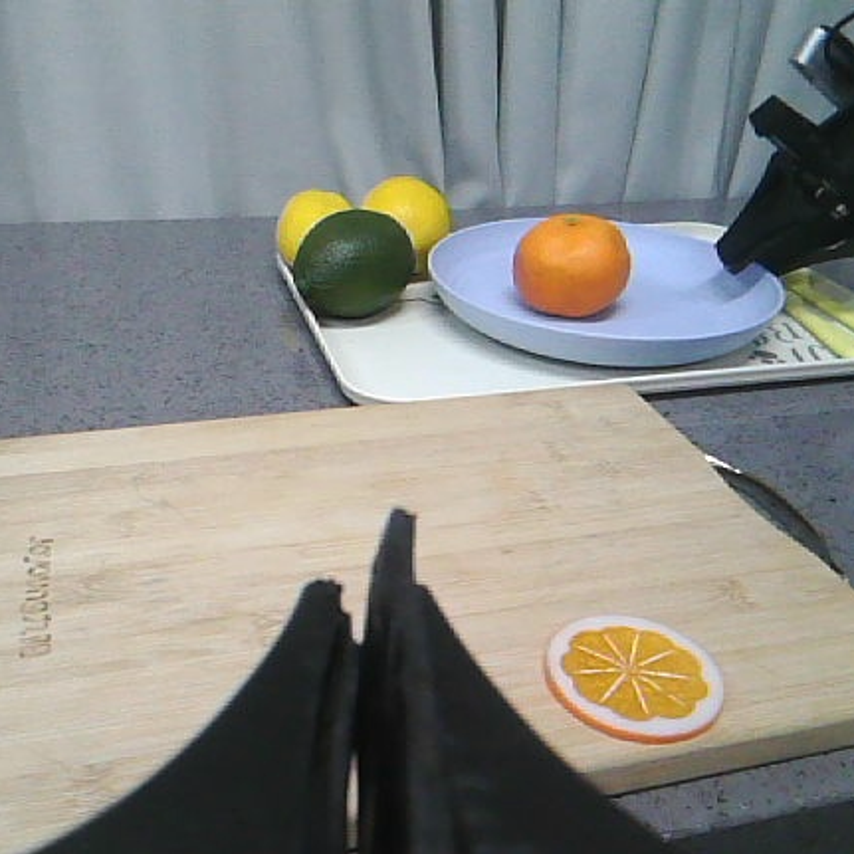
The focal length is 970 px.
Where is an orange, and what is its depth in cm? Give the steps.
Pixel: (569, 266)
Edge pixels: (514, 266), (629, 266)
Apparent span = 629 - 514 = 115 px
Physical span ≈ 7.0 cm
Depth = focal length · physical span / apparent span = 970 · 7.0 / 115 = 59.0 cm
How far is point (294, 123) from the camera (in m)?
0.80
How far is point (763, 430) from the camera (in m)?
0.52
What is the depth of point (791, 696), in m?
0.33
